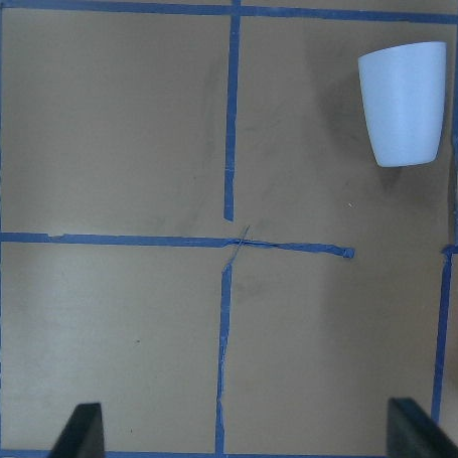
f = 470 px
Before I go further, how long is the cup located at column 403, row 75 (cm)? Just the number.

10.7

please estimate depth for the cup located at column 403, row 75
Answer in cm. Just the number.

42.1

